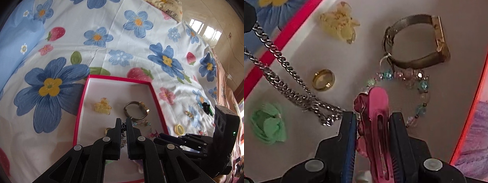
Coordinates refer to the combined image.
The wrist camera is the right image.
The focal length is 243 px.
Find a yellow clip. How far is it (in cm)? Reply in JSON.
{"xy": [339, 21], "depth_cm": 24.1}
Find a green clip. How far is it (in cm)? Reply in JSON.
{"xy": [269, 125], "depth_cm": 19.4}
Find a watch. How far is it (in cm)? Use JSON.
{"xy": [416, 43], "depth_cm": 21.5}
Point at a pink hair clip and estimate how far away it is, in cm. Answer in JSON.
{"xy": [376, 133], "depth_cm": 11.9}
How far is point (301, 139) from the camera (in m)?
0.194
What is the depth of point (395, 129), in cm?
10.8
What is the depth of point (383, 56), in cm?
22.0
